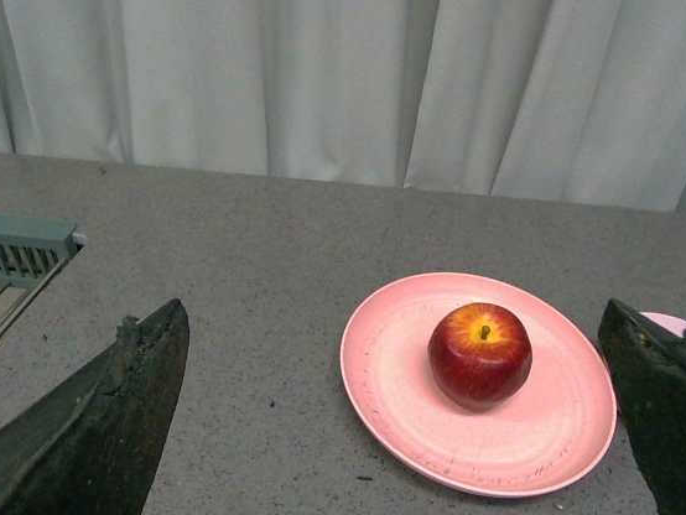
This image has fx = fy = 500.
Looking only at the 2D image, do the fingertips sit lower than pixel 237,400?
no
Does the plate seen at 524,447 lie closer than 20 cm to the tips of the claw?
no
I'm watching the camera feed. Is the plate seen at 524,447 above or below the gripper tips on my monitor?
below
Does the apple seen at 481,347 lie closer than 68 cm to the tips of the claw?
yes
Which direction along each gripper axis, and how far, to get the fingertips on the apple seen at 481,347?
right 9.5 cm, then down 20.2 cm, then forward 20.0 cm
